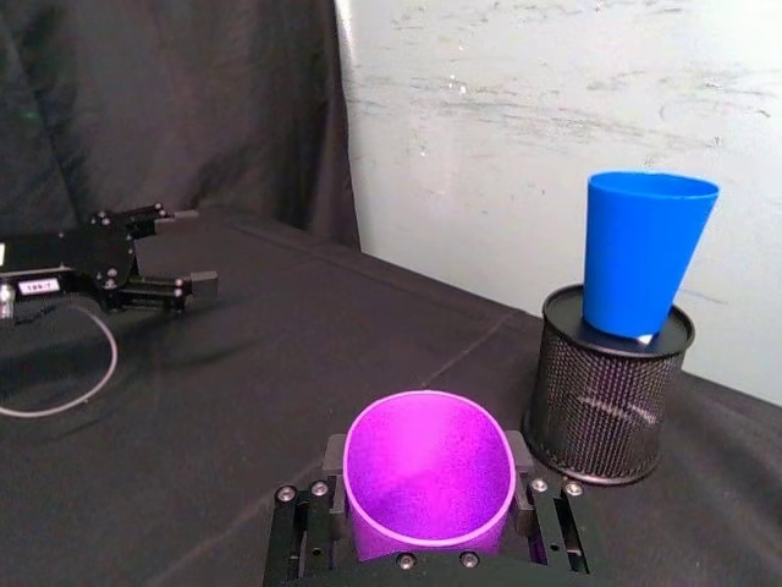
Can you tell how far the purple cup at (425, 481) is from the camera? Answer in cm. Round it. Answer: 17
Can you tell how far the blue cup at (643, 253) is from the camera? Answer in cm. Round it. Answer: 24
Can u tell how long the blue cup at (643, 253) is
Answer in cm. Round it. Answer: 10
